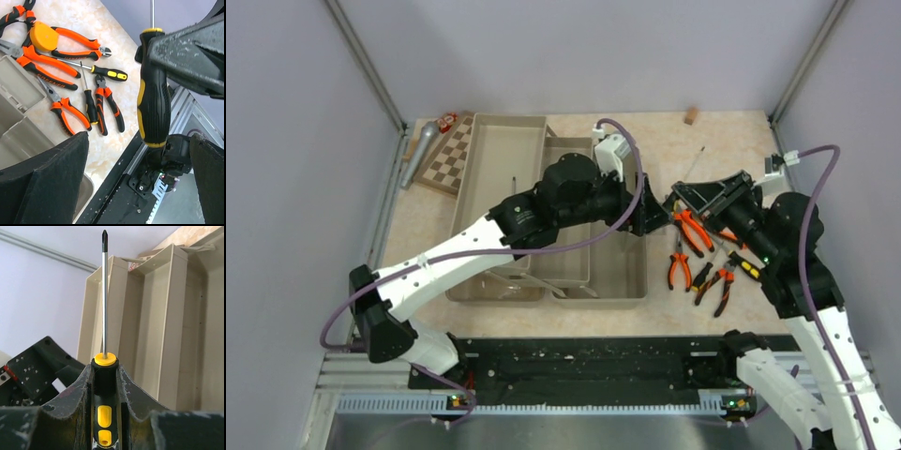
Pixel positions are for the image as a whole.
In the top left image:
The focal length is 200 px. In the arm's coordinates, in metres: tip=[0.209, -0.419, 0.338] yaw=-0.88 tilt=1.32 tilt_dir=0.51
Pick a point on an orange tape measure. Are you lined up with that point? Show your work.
Orange tape measure: pixel (43, 37)
Spot straight below the gripper: (43, 173)
Offset right in the image ≈ -0.056 m
Offset up in the image ≈ 0.278 m
Image right, in the arm's axes = (cos(yaw), sin(yaw)) = (cos(-0.88), sin(-0.88)) = (0.637, -0.771)
Image up, in the arm's axes = (-sin(yaw), cos(yaw)) = (0.771, 0.637)
Move = offset right * image right + offset up * image up = -0.056 * (0.637, -0.771) + 0.278 * (0.771, 0.637) = (0.179, 0.220) m
Target = tip + move = (0.209, -0.419) + (0.179, 0.220) = (0.388, -0.199) m
Length of the move = sqrt(0.179^2 + 0.220^2) = 0.284 m
Lined up (within 0.02 m)? 0.284 >= 0.02, so no
